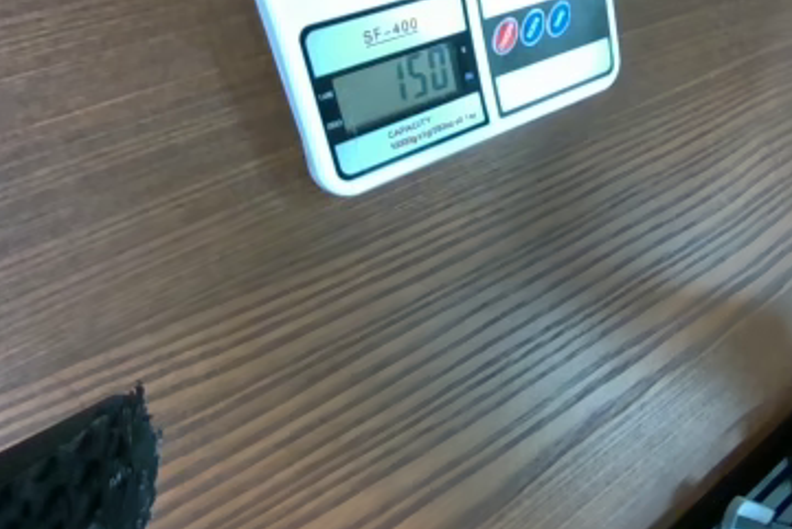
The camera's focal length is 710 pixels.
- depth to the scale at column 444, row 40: 10.5 in
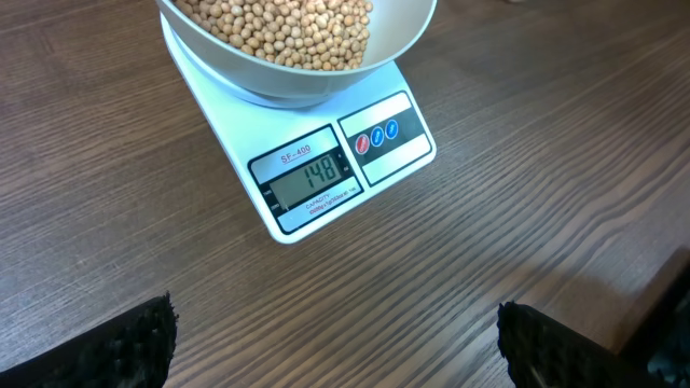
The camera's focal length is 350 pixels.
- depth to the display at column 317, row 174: 9.7 in
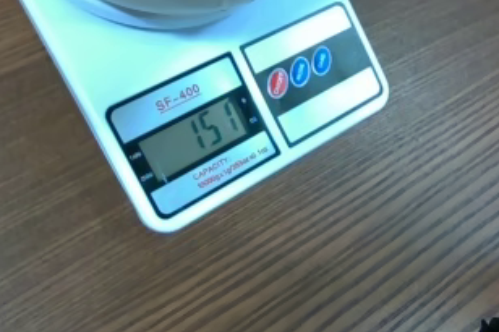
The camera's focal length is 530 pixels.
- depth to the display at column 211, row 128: 9.7 in
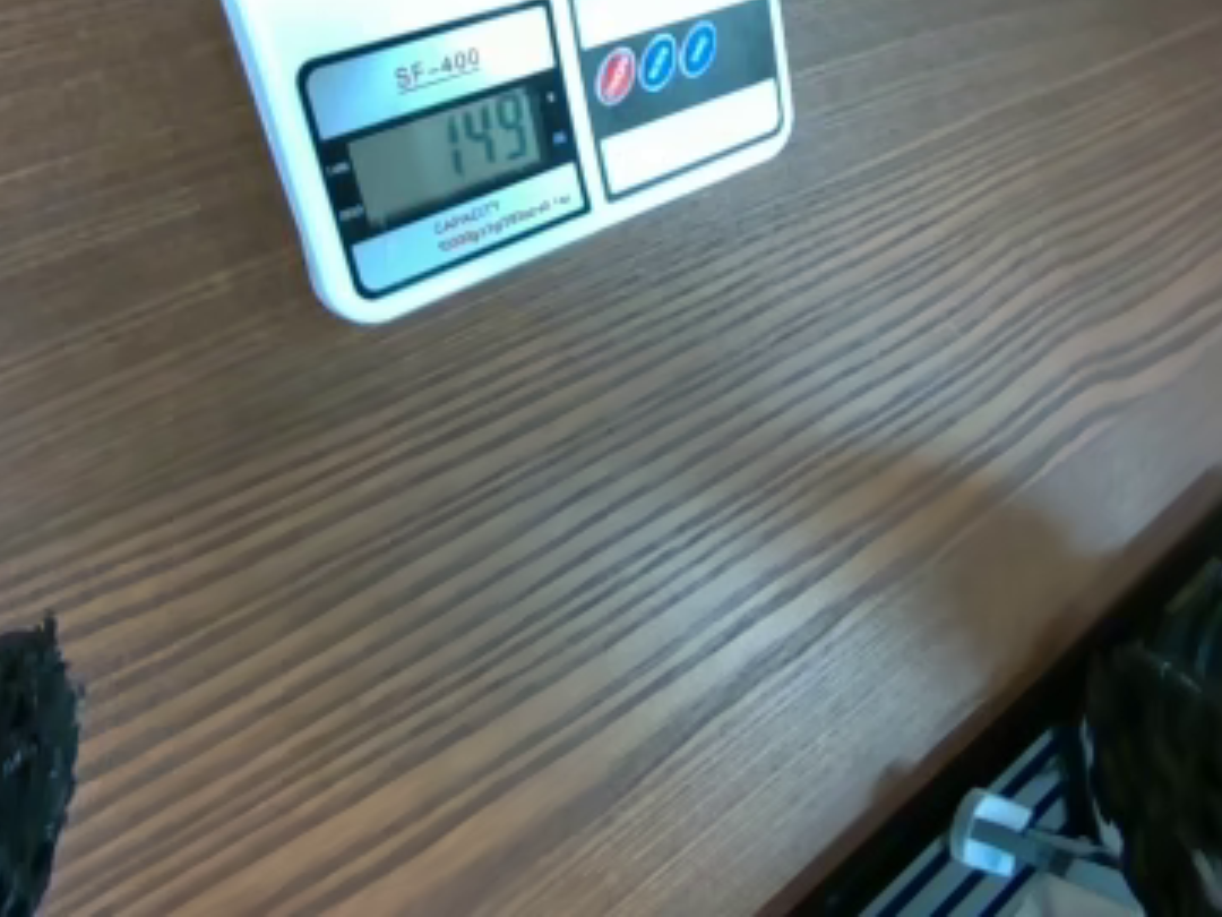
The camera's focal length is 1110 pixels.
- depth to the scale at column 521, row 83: 10.5 in
